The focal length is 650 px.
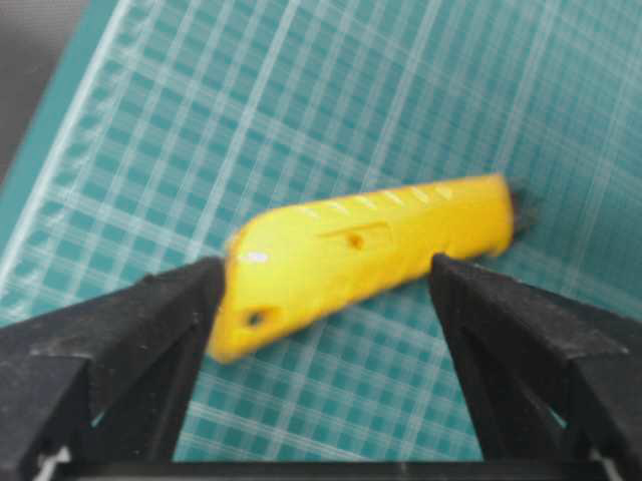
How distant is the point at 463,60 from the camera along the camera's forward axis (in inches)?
9.77

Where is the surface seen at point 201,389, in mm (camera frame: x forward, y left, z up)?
(214, 38, -46)

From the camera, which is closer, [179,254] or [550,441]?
[550,441]

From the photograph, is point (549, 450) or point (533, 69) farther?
point (533, 69)

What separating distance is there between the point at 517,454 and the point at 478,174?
151 millimetres

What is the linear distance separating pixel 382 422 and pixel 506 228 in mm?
82

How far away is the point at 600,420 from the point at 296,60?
0.561 ft

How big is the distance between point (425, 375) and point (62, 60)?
16.2 cm

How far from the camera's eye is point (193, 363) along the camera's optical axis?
12.9 centimetres

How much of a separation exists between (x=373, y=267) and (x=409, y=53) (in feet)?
0.289

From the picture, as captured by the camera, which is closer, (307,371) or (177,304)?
(177,304)

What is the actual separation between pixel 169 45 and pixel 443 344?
0.469 feet

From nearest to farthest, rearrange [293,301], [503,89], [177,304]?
[177,304], [293,301], [503,89]

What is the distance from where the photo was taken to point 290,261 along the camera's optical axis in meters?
0.188

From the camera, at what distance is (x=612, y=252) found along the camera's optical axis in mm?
274

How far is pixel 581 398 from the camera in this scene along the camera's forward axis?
0.287 feet

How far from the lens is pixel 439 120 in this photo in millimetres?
244

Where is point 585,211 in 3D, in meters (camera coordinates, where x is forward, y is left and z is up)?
(0.268, -0.110, 0.016)

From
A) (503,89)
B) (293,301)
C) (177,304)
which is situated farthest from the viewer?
(503,89)

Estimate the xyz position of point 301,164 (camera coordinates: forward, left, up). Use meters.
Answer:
(0.225, 0.006, 0.029)

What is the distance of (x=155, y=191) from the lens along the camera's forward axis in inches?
8.16

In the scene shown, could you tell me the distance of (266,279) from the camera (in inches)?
7.31

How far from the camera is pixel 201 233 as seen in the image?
8.39 inches
